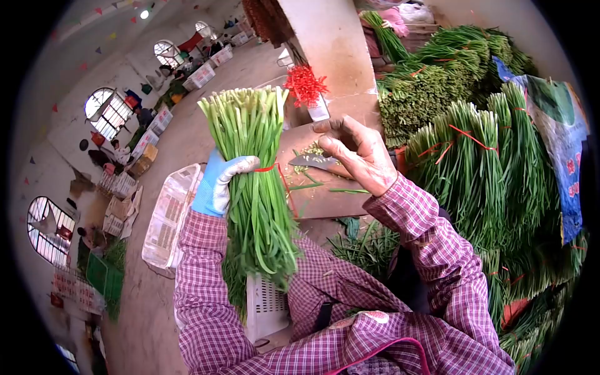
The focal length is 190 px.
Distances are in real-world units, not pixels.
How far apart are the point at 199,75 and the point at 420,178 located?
159.53 inches

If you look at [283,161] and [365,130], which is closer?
[365,130]

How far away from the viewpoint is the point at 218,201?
280 mm

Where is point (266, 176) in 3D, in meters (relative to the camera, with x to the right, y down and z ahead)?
(-0.056, -0.011, 0.301)

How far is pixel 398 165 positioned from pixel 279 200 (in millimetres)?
819

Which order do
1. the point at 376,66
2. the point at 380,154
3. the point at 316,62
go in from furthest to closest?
the point at 376,66 > the point at 316,62 > the point at 380,154

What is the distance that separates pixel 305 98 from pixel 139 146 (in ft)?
11.660

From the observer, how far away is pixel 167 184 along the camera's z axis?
119.1 cm

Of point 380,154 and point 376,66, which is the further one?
point 376,66

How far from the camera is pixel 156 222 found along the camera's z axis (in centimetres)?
102.1

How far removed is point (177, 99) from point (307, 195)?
176.24 inches

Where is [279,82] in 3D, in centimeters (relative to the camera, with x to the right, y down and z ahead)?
(-15.0, -68.1, 116.1)

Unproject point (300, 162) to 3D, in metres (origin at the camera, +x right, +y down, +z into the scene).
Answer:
(-0.006, -0.075, 0.700)

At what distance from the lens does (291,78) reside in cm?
72.0

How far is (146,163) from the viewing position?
2397 millimetres

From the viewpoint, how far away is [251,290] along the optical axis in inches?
21.42

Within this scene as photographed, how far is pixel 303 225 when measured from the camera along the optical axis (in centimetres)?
96.3

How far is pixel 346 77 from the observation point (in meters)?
0.724

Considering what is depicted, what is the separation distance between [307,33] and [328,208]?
0.644 m

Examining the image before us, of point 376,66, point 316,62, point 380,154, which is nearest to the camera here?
point 380,154

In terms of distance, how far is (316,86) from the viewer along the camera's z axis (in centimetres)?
70.5

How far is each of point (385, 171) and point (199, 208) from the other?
0.270 metres
